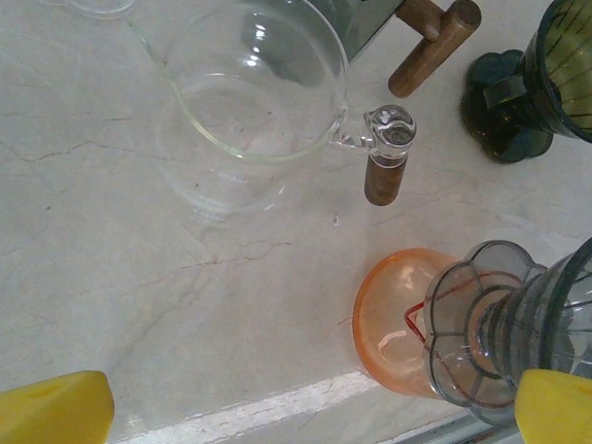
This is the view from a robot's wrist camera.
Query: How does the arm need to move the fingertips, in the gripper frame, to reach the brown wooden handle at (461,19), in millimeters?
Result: Right 82 mm, up 84 mm and forward 179 mm.
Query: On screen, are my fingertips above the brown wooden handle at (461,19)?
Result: No.
